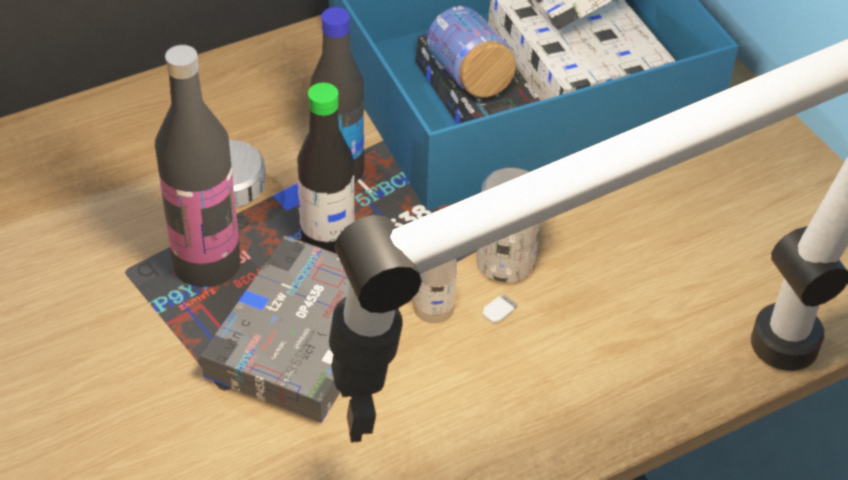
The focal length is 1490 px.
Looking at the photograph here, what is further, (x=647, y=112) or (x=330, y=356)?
(x=647, y=112)

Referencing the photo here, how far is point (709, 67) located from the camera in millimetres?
1762

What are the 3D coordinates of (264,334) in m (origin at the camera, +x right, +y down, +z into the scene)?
(-0.166, 0.098, 1.549)

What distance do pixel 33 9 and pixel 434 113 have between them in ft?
1.657

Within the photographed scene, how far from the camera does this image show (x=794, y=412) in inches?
82.74

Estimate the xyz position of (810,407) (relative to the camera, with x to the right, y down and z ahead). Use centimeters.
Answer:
(53.4, 23.2, 206.0)

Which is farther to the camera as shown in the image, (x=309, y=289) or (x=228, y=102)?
(x=228, y=102)

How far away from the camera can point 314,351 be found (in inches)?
60.47

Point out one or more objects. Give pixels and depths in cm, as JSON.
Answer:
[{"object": "box", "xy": [283, 332], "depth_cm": 155.2}]

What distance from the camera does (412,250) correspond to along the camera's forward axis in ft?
4.013

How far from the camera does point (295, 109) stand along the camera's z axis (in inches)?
72.41

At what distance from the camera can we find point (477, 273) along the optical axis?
166.5cm

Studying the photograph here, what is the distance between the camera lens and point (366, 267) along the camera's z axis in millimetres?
1208

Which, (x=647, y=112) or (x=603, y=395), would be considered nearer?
(x=603, y=395)

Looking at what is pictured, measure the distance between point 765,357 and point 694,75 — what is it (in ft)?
1.212

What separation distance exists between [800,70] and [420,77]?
0.692m

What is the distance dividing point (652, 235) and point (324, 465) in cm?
48.4

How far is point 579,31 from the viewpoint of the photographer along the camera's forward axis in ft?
6.050
